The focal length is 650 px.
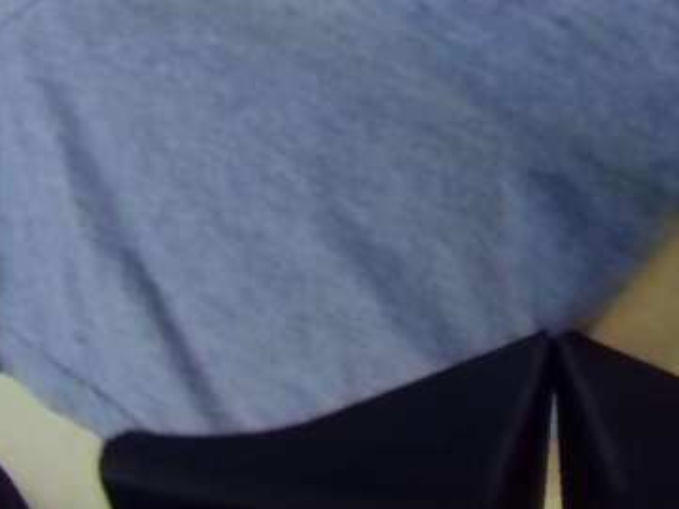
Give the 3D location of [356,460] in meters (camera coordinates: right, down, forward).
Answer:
(0.001, 0.016, 0.051)

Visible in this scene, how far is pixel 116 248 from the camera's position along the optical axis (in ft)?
0.485

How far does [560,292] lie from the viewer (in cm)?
10.3

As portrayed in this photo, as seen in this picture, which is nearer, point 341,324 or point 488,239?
point 488,239

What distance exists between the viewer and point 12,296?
0.594ft

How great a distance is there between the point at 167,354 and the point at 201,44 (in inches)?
3.05

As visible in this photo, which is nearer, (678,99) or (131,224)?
(678,99)

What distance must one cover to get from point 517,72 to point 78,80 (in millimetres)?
97

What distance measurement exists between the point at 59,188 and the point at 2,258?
0.045m

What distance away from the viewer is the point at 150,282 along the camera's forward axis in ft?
0.484

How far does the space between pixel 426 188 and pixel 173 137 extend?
0.054m

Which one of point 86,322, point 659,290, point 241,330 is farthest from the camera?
point 86,322

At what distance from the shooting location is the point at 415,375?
0.416 ft

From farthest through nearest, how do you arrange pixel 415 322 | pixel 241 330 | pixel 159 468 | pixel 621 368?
pixel 241 330 > pixel 415 322 > pixel 621 368 > pixel 159 468

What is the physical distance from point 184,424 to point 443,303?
8.8cm

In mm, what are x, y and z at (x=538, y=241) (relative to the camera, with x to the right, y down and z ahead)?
(32, -2, 100)

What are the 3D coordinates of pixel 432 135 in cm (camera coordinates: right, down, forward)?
(1.4, -1.8, 9.9)

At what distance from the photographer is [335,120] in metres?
0.106

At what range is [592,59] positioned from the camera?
0.076m

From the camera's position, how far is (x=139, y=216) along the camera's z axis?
5.51 inches

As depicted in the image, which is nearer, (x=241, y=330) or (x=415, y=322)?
(x=415, y=322)

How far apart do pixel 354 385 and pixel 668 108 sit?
0.279 ft

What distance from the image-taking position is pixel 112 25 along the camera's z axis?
12.1 cm
